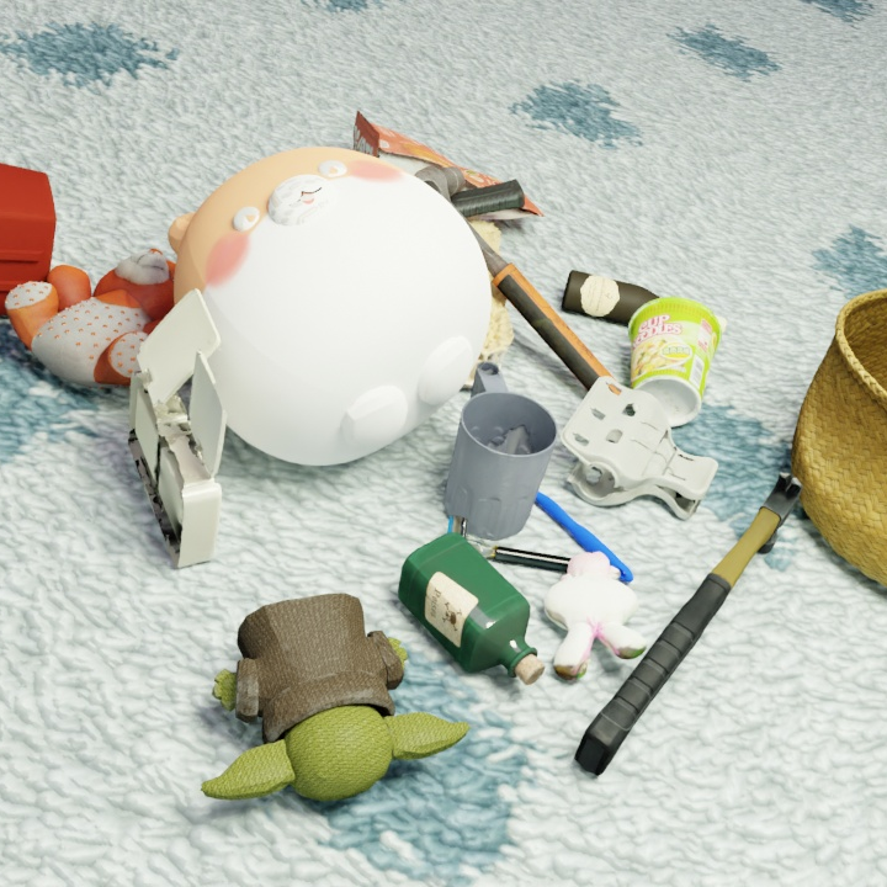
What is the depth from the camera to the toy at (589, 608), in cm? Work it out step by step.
Edges: (596, 552), (623, 658)
Physical size across the line of sight: about 8.9 cm
Apparent size = sqrt((623 - 596)^2 + (658 - 552)^2) = 109 px
Focal length: about 1130 px
Distance = focal length * physical size / apparent size = 1130 * 8.9 / 109 = 92.3 cm
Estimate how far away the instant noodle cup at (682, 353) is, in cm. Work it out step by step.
Edges: (676, 297), (676, 426)
Physical size across the line of sight: about 13.3 cm
Apparent size = 426 - 297 = 129 px
Distance = focal length * physical size / apparent size = 1130 * 13.3 / 129 = 116.5 cm
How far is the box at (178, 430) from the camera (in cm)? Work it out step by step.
Edges: (192, 289), (183, 567)
Physical size across the line of sight: about 21.5 cm
Apparent size = sqrt((192 - 183)^2 + (567 - 289)^2) = 278 px
Distance = focal length * physical size / apparent size = 1130 * 21.5 / 278 = 87.4 cm
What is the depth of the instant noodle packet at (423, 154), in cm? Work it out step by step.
Edges: (354, 124), (541, 215)
Physical size across the line of sight: about 25.0 cm
Apparent size = sqrt((541 - 354)^2 + (215 - 124)^2) = 208 px
Distance = focal length * physical size / apparent size = 1130 * 25.0 / 208 = 135.8 cm
